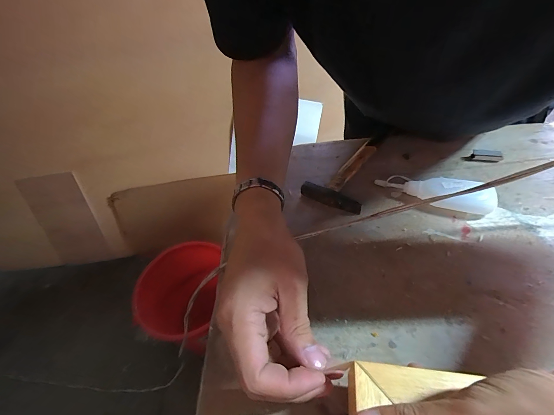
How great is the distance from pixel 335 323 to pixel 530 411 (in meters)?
0.137

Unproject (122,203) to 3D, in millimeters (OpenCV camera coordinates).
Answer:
(-614, -16, 1106)

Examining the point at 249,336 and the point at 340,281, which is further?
the point at 340,281

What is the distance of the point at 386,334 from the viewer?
0.757 feet

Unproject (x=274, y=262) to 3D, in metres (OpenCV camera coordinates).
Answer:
(-0.002, 0.039, 0.200)

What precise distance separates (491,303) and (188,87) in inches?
45.08

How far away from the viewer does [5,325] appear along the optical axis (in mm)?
1047

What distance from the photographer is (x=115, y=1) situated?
73.4 centimetres

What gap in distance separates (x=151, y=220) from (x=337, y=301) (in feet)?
3.300

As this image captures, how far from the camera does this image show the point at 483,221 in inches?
11.93

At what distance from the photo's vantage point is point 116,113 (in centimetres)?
91.4

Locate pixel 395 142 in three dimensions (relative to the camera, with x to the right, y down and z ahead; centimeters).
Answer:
(17.4, -9.6, 40.8)

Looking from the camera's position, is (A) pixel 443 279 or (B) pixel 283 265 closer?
(B) pixel 283 265

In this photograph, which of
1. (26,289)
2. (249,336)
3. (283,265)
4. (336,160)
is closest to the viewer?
(249,336)

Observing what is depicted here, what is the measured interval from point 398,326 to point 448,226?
135mm

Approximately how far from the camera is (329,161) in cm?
40.5

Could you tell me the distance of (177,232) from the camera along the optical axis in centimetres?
111.7

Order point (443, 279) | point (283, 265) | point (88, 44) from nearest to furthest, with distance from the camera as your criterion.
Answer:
1. point (283, 265)
2. point (443, 279)
3. point (88, 44)

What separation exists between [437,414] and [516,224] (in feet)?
0.824

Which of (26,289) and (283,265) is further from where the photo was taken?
(26,289)

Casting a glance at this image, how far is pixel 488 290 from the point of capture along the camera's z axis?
0.814 feet

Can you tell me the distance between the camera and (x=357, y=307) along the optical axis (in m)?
0.251

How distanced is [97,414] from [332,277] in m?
1.084
